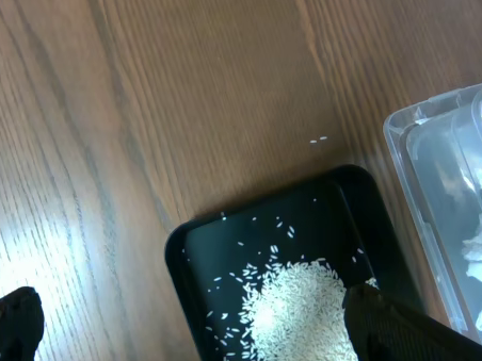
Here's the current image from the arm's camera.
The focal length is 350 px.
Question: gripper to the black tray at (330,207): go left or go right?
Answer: Right

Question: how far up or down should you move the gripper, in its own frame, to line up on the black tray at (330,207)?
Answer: Down by 0.090 m

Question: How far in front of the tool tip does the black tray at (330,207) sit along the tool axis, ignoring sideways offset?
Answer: 0.208 m

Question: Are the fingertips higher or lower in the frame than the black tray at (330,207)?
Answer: Lower

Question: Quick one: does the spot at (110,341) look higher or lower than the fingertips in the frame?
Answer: Lower

